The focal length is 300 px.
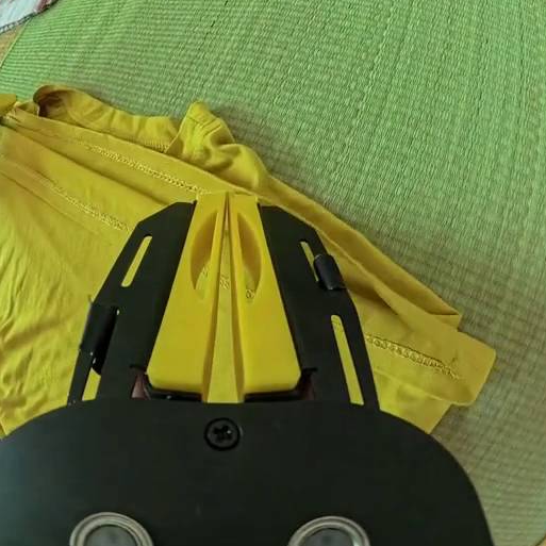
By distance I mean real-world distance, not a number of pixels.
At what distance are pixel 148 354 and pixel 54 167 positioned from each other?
26.9cm

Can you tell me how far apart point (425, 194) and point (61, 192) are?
30.5cm

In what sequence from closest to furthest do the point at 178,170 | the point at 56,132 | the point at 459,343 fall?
the point at 459,343
the point at 178,170
the point at 56,132

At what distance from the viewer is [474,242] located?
0.175m

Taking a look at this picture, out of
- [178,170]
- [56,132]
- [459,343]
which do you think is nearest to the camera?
[459,343]

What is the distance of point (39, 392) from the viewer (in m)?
0.233

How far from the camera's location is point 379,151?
185 mm

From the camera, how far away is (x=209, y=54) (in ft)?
0.676

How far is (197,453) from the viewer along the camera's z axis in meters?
0.049

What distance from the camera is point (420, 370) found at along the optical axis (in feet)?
0.547

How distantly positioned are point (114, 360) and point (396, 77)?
23.6cm

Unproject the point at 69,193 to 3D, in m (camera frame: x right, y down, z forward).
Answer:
(-0.186, -0.067, 0.224)

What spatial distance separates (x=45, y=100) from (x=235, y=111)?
238mm

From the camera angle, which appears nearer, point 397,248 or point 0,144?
point 397,248

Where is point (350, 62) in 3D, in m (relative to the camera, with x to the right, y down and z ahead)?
(0.066, -0.152, 0.185)

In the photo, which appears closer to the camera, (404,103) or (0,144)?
(404,103)

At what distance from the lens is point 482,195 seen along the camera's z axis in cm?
17.3

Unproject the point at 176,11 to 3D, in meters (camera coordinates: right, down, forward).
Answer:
(-0.090, -0.263, 0.213)

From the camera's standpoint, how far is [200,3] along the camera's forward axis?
0.675ft

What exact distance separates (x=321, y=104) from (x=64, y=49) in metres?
0.351

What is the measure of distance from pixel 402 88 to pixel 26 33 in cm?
58.4

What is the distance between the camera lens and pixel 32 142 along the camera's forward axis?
229 millimetres

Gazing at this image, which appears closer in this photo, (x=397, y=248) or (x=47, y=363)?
(x=397, y=248)
